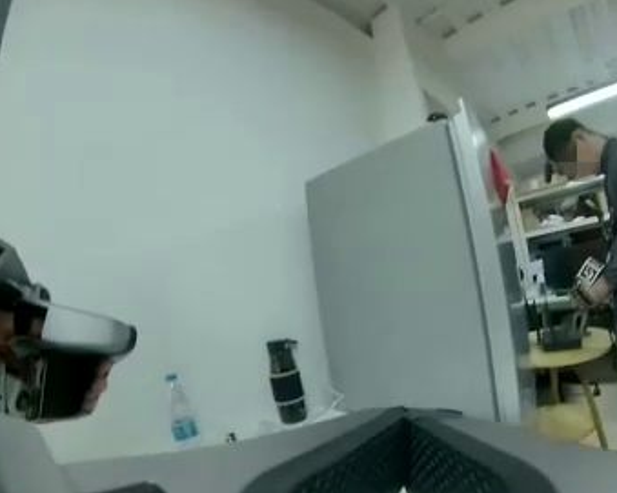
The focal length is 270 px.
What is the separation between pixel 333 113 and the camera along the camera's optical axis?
49.80 inches

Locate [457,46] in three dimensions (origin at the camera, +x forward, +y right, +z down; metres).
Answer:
(1.684, 1.029, -1.616)

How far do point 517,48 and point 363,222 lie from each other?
7.989 feet

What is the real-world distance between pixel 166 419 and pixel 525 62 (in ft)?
10.93

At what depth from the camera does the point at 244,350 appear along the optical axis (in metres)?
0.81

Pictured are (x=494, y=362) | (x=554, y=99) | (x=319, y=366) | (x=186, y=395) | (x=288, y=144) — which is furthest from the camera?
(x=554, y=99)

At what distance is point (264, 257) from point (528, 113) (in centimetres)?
346.8

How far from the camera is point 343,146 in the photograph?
1245 millimetres

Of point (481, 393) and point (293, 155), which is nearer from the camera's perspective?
point (481, 393)

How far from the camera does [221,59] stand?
99.5 cm

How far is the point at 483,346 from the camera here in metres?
0.49

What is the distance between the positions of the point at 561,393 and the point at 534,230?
180.2 centimetres

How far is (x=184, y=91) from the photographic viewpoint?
2.942ft

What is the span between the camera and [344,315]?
30.71 inches

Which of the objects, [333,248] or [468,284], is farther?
[333,248]

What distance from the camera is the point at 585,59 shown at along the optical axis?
1.45m

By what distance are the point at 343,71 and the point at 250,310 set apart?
129.2cm

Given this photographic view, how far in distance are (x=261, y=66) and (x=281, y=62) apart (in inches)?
4.66

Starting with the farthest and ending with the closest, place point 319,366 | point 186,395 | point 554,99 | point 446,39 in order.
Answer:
point 554,99, point 446,39, point 319,366, point 186,395

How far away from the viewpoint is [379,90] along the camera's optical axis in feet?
5.04

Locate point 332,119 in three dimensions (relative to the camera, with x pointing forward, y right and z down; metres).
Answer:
(1.252, 0.087, -0.595)

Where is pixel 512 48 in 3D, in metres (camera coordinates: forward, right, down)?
(1.644, 1.567, -1.786)

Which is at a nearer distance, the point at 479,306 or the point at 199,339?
the point at 479,306
